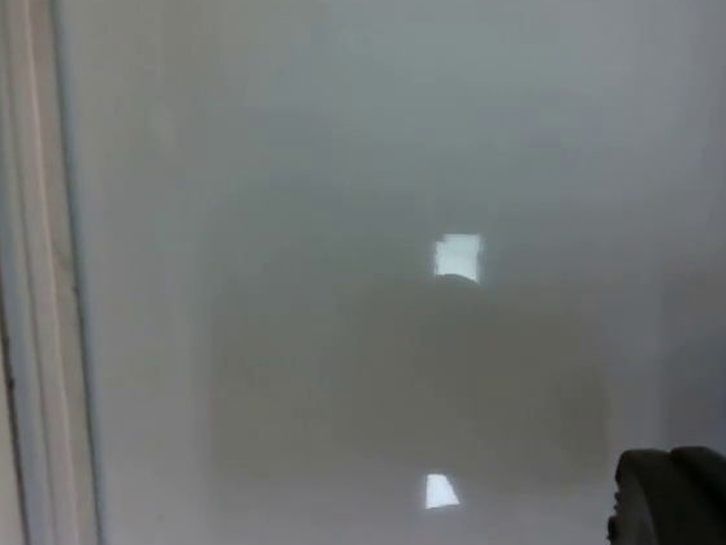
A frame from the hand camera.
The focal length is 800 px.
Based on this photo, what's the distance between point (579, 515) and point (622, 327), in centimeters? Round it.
4 centimeters
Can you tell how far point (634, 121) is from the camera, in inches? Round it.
5 inches
